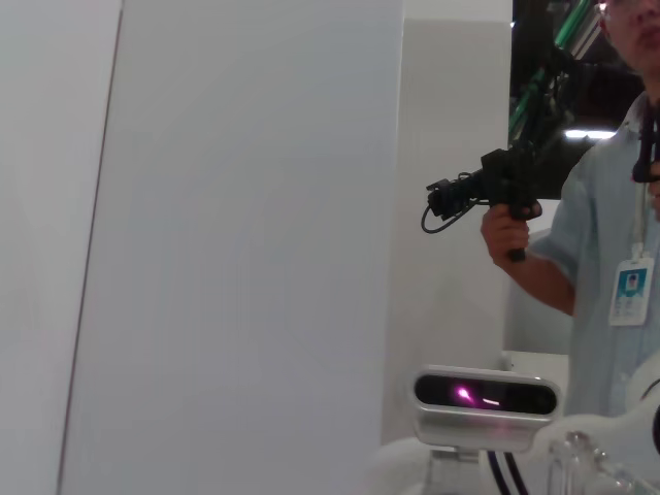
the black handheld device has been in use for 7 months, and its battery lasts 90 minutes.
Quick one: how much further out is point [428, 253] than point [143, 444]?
about 108 cm
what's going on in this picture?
a person in a light blue shirt with an id badge is holding a black handheld device on the right, behind a silver camera-like device, while plain pale panels fill the left side.
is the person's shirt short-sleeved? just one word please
yes
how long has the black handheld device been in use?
it's been in use for 7 months.
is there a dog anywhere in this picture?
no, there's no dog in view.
